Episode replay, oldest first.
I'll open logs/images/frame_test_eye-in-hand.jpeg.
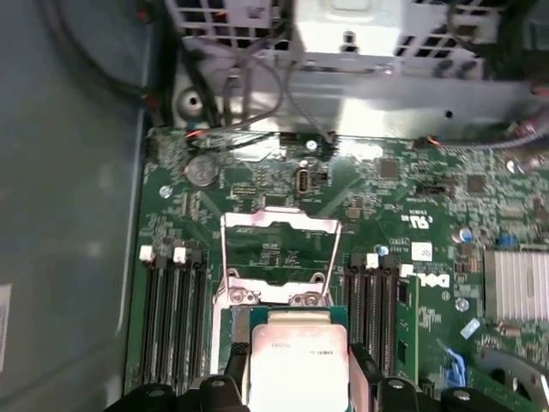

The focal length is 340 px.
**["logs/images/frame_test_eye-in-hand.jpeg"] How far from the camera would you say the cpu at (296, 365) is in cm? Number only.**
14.5

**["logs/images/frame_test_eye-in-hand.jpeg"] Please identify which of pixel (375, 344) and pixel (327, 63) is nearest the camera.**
pixel (327, 63)

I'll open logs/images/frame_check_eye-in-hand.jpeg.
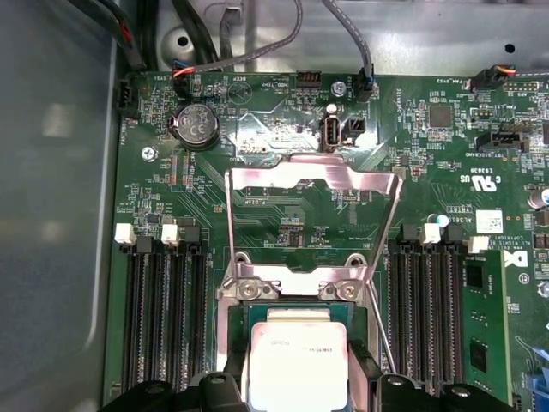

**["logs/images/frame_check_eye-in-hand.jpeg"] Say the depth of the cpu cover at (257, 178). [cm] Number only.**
12.2

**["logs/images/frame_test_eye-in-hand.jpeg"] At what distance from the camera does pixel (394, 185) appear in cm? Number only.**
22.4

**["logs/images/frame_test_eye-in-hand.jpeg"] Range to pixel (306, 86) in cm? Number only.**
24.5

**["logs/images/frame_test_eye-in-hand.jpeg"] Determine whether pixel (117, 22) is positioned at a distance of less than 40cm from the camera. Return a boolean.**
true

